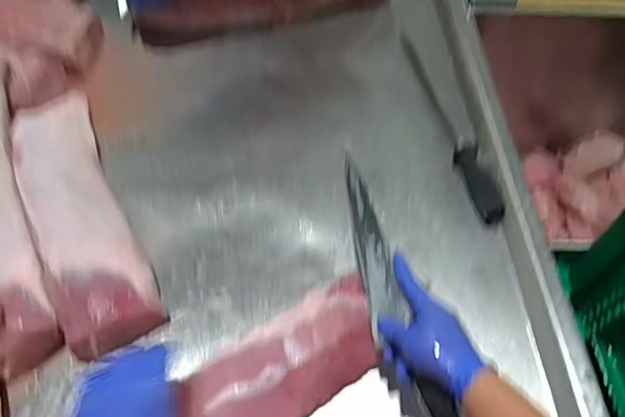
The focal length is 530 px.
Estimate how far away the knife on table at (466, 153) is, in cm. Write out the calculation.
Endpoints: (403, 31), (494, 225)
Physical size ≈ 32.9 cm
Apparent size = √((494 − 403)² + (225 − 31)²) = 214 px
Distance from the camera = focal length × physical size ÷ apparent size = 530 × 32.9 ÷ 214 = 81.5 cm
